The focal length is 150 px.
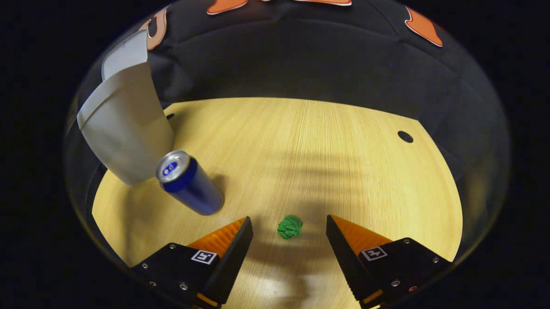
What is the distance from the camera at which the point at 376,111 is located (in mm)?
401

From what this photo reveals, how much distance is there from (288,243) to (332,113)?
1.233ft

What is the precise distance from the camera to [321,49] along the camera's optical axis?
304 millimetres

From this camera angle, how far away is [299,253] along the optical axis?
0.15 m

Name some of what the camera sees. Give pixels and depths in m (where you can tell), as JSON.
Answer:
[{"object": "pale wood-grain counter", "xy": [311, 143], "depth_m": 0.303}, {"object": "white garbage bin", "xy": [124, 129]}, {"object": "blue pop can", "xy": [188, 183], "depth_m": 0.142}]

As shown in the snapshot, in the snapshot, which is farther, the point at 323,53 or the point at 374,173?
the point at 323,53

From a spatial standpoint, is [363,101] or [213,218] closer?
[213,218]

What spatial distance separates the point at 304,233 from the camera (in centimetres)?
17.4

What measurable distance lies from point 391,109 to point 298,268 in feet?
1.86

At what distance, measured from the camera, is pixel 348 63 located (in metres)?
0.32

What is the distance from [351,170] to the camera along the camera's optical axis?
24.3 centimetres

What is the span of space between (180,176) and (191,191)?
1.06 inches

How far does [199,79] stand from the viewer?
41.2cm

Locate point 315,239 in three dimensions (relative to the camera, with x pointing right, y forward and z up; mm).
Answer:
(52, 167, -128)

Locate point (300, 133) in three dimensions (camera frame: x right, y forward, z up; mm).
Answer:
(57, 328, 52)

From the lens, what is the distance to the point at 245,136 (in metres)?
0.34

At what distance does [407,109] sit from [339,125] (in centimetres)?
32.4
